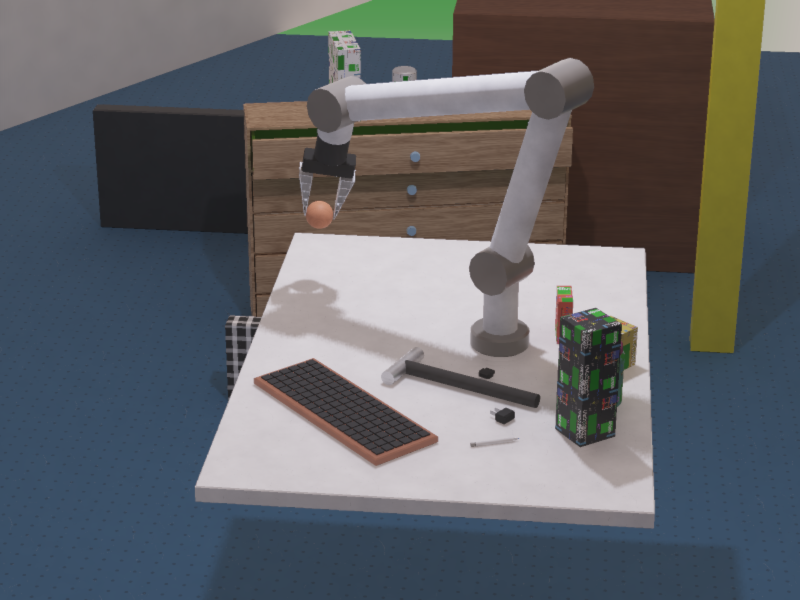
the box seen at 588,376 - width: 0.1 m.
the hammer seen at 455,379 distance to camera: 3.2 m.
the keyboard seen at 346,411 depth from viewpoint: 3.1 m.
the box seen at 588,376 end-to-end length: 0.2 m.
